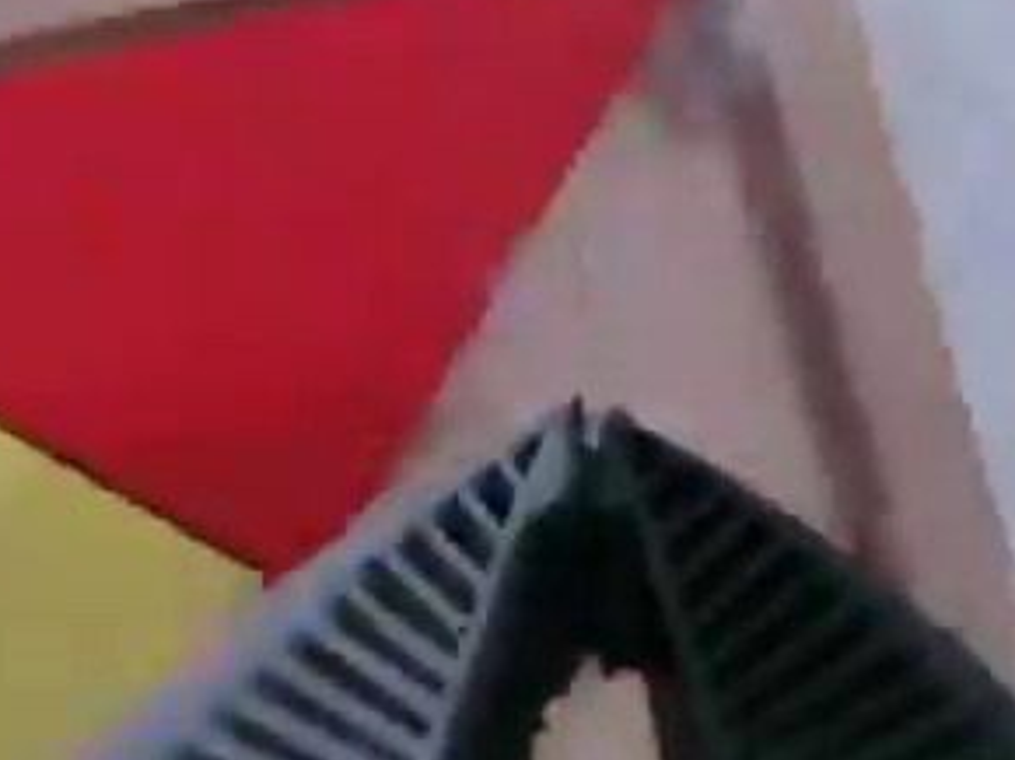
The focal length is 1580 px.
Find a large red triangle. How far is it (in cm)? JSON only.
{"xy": [197, 215], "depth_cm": 13.8}
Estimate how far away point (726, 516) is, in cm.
11.1
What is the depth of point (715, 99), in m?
0.149
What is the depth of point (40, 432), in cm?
13.4
